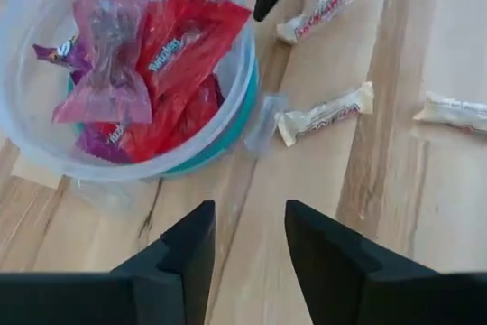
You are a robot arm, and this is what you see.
**Question:** How far should the end effector advance along its axis to be level with the pink packet at column 109, row 98 (cm)? Return JSON.
**Answer:** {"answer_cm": 9}

**Question:** how far ahead of the gripper tips is the purple packet at column 68, row 57 along its axis
Use cm. Return JSON.
**Answer:** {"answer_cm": 12}

**Question:** The pink packet at column 109, row 98 is to the right of the end effector, true? Return JSON.
**Answer:** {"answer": false}

**Question:** What direction, left or right, puts the gripper in line with the purple packet at column 68, row 57? Return JSON.
**Answer:** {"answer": "left"}

**Question:** Left or right: where is the pale long wrapper at column 298, row 123 relative to the jaws? Return JSON.
**Answer:** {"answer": "right"}

**Question:** Estimate how much forward motion is left before the fingertips draw even with the pale long wrapper at column 298, row 123. Use cm. Return JSON.
**Answer:** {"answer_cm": 16}

**Question:** Up or down, going by the wrist camera, to point the end effector at the purple packet at column 68, row 57? Return JSON.
**Answer:** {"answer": "up"}

